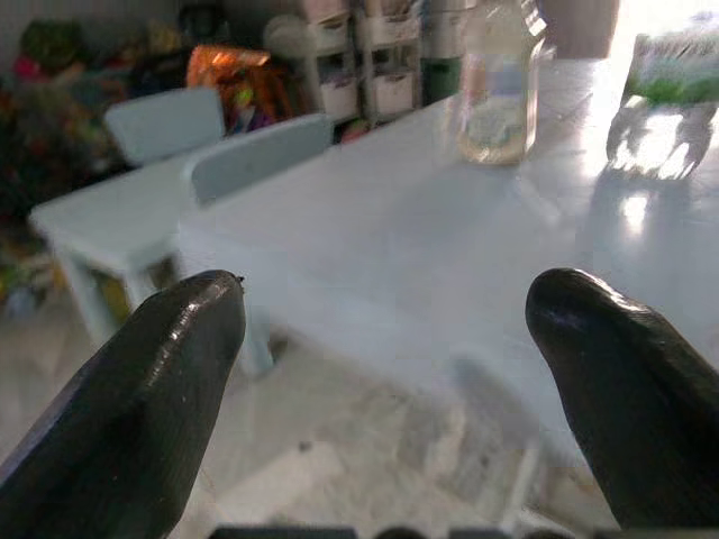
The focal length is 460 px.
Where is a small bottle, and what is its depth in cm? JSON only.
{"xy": [506, 28], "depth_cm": 32.7}
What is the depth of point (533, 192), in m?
0.326
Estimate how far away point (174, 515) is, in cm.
7.3
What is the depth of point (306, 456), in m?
0.963
